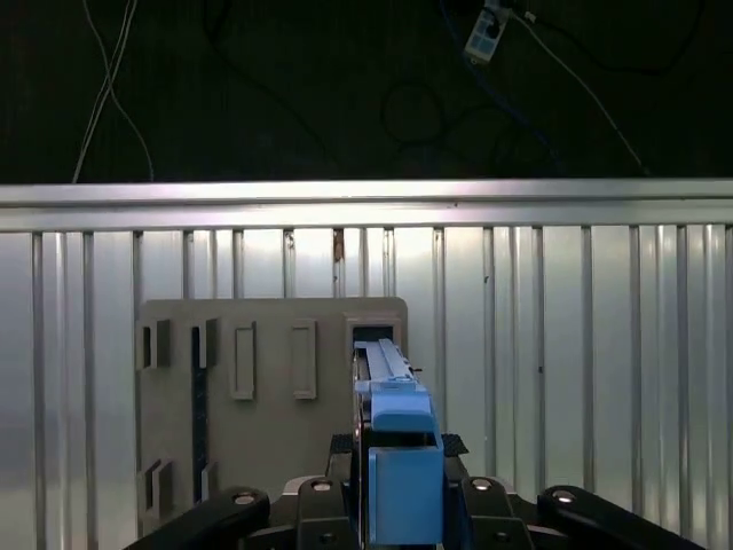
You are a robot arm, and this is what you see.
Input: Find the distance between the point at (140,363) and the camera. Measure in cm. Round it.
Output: The depth is 33 cm.
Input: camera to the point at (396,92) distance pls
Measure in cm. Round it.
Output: About 118 cm from the camera.
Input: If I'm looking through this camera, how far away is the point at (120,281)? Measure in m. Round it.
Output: Approximately 0.36 m.
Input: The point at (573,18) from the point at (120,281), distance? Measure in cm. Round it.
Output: Close to 131 cm.
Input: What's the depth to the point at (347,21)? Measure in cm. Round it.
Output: 118 cm from the camera.
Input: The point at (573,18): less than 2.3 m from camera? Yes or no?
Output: yes
